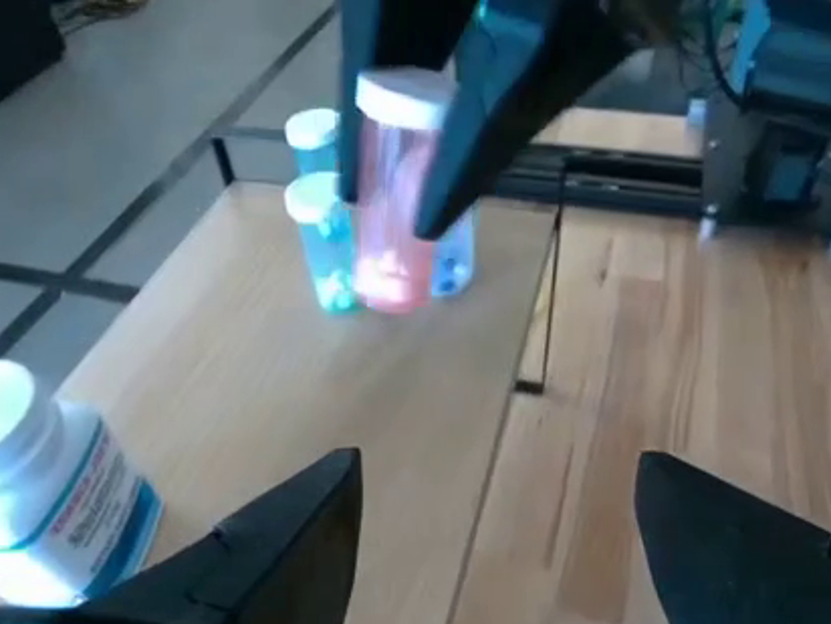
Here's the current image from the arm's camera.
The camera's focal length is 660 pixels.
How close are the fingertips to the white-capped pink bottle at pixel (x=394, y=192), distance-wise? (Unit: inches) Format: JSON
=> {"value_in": 3.5}
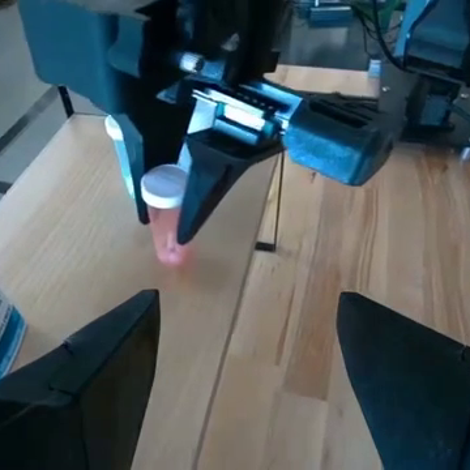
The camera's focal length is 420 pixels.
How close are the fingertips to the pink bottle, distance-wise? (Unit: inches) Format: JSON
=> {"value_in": 5.8}
